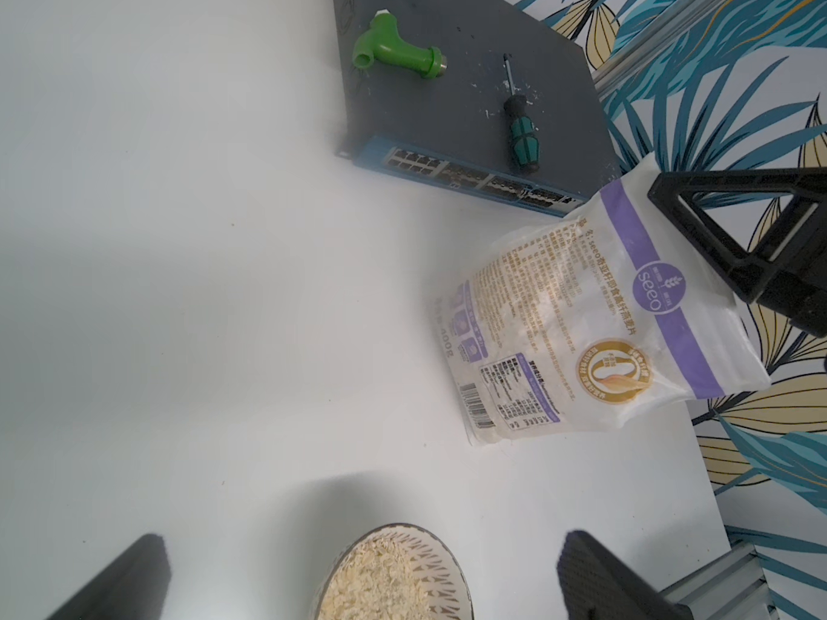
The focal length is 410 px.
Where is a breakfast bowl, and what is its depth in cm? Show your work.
Location: (395, 611)
Edges: (317, 603), (471, 603)
Size in the image = 471 - 317 = 154 px
Physical size ~ 10.2 cm
Depth = focal length * physical size / size in the image = 410 * 10.2 / 154 = 27.2 cm
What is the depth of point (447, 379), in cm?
39.0
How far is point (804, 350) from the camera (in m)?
0.528
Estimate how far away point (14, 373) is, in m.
0.234
